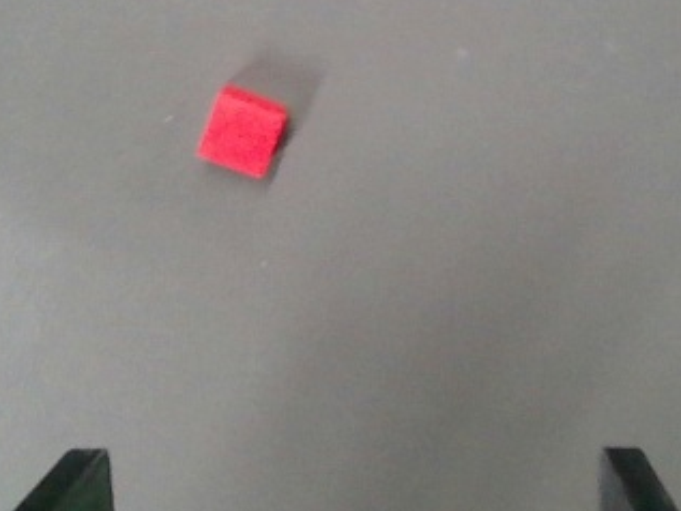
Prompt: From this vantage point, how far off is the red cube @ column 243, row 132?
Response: 44.0 cm

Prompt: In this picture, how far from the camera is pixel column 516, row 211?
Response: 48.1 cm

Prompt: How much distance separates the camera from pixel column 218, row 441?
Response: 51.5 cm

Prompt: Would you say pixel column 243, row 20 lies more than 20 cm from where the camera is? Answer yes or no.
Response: Yes

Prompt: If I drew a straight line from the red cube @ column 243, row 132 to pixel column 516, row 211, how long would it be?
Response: 16.4 cm

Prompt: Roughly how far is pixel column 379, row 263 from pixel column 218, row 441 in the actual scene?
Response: 14.6 cm

